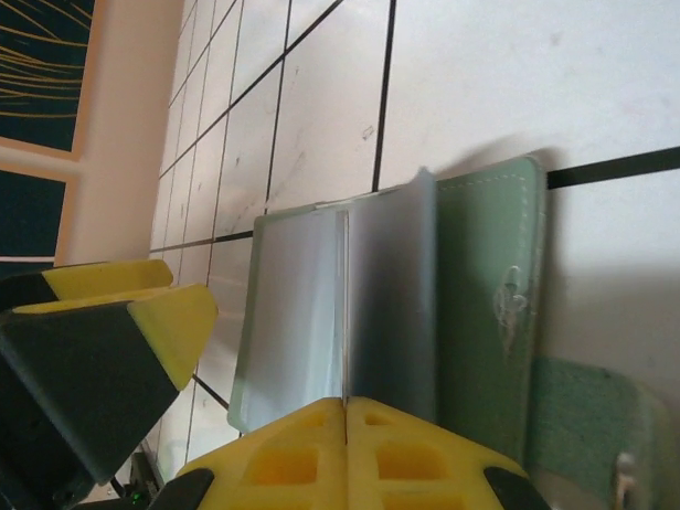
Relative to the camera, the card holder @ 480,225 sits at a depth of 0.10 m.
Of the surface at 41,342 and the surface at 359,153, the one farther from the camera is the surface at 359,153.
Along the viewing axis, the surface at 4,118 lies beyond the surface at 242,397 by 0.35 m.
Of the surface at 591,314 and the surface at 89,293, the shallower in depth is the surface at 591,314.
